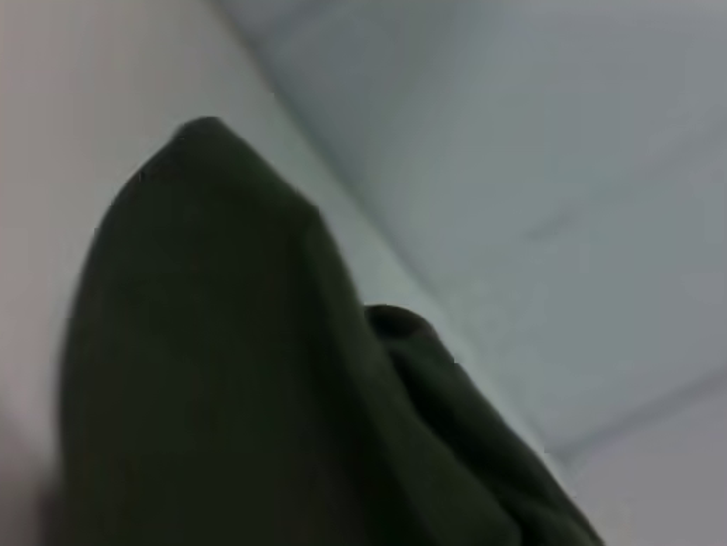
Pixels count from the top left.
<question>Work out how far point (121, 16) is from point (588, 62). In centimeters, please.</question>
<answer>49.6</answer>
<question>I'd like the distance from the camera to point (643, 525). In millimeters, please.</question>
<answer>1119</answer>
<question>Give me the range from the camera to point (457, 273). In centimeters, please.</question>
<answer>102.0</answer>
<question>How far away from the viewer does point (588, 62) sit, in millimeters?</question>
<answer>884</answer>
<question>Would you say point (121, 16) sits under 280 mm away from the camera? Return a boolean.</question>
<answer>False</answer>
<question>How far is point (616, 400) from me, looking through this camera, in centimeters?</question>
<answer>115.8</answer>
